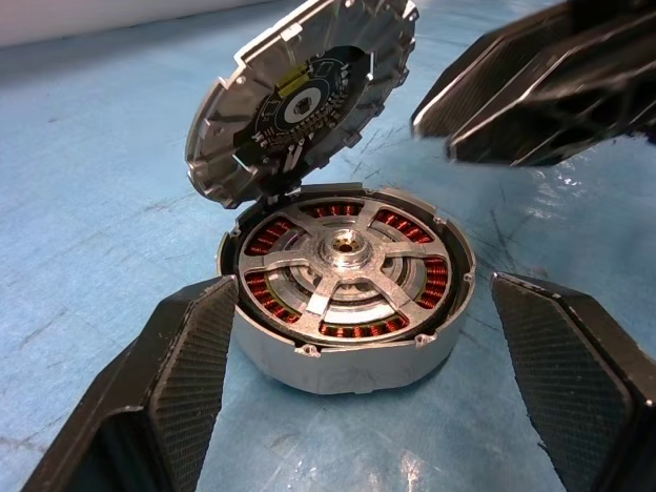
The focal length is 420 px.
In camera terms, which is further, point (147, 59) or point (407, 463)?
point (147, 59)

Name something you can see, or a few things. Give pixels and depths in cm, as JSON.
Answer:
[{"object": "seated spoked rotor", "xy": [343, 270], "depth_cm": 13.5}, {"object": "lid", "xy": [299, 94], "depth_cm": 12.0}]

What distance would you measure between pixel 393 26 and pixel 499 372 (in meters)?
0.113

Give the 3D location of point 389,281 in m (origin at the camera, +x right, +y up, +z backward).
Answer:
(0.020, -0.011, -0.132)

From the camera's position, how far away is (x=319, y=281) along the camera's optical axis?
0.134 m

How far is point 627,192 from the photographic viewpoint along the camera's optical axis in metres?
0.227

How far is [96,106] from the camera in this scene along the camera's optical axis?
0.972 ft

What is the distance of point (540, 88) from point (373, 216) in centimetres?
7.9

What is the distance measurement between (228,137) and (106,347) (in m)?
0.088

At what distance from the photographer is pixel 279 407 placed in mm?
128

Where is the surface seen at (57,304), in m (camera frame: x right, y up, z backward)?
(-0.103, -0.022, -0.156)

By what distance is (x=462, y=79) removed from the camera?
0.347ft

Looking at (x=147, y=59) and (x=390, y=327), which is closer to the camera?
(x=390, y=327)

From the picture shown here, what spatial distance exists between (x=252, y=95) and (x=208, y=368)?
6.6 centimetres

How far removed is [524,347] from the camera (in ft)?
0.299

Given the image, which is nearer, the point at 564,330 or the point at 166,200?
the point at 564,330

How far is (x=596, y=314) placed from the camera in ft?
0.232

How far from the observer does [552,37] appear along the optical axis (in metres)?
0.110
